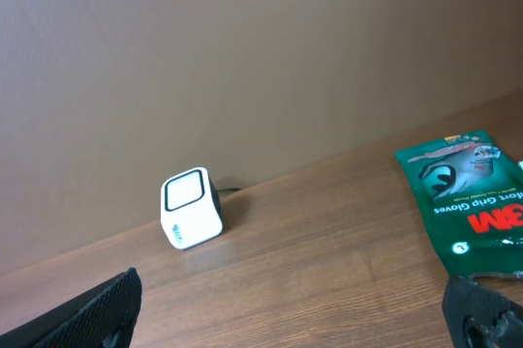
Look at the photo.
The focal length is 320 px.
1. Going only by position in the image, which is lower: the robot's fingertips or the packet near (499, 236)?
the robot's fingertips
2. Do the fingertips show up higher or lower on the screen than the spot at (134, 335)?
higher
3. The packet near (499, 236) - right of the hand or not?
yes
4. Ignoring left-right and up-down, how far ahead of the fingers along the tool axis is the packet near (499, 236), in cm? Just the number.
18.3
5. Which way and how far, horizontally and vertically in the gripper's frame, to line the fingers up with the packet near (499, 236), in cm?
right: 20.3 / down: 11.3
